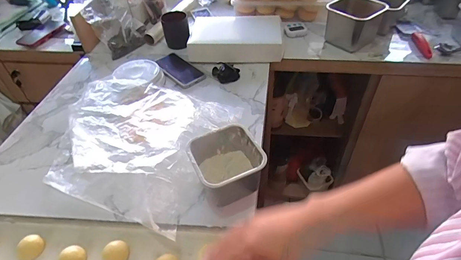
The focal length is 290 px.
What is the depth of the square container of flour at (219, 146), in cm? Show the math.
Edges: (215, 129), (247, 195)
Real size ≈ 13.3 cm
Apparent size = sqrt((247 - 215)^2 + (195 - 129)^2) = 73 px
Depth = focal length * real size / apparent size = 290 * 13.3 / 73 = 52.8 cm
